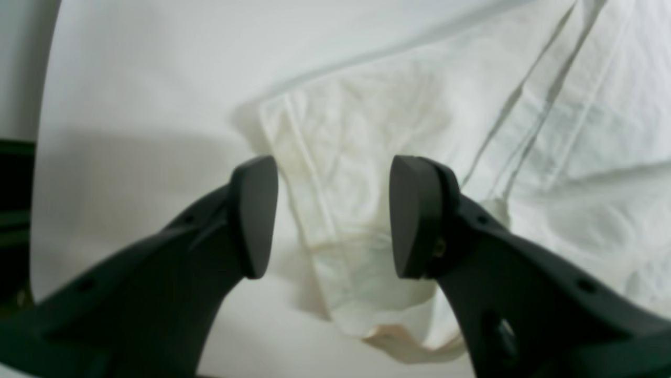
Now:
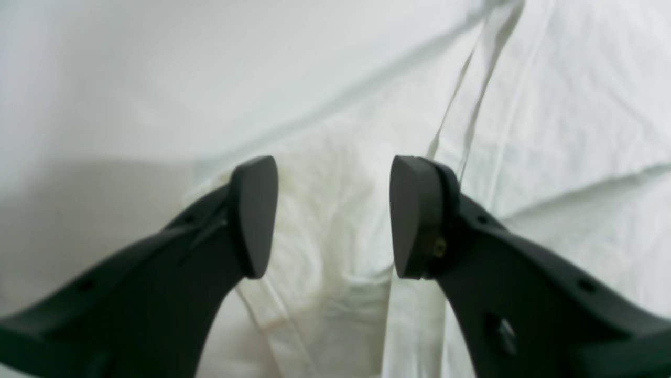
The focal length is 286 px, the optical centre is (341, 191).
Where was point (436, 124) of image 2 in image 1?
[526, 71]
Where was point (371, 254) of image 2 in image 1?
hidden
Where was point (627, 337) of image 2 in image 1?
on the gripper
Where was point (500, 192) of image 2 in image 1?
[576, 153]
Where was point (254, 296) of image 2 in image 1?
[307, 214]
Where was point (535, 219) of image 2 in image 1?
[606, 184]
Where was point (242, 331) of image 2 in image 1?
[289, 249]
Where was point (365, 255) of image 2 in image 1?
hidden
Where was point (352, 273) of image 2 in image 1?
hidden
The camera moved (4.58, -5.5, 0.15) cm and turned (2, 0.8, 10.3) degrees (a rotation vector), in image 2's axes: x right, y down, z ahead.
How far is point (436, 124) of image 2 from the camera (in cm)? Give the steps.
Match in image 1: (526, 71)
Lens distortion: small
Corrected for the turn = (526, 71) rotated by (-2, -0.8, -10.3) degrees = (495, 54)
Parallax in y = 54 - 124 = -70 px
Pixels from centre = 54 - 191 = -137 px
Depth = (focal length * move down - pixels from centre * move ahead) / parallax = (286 * (-5.5) - (-137) * 0.15) / (-70) = (-1573 - (-20.55)) / (-70) = -1552.45 / (-70) = 22.2 cm
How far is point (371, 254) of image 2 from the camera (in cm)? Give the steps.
Match in image 1: hidden, so can't triangulate
Estimated depth ≈ 22.5 cm
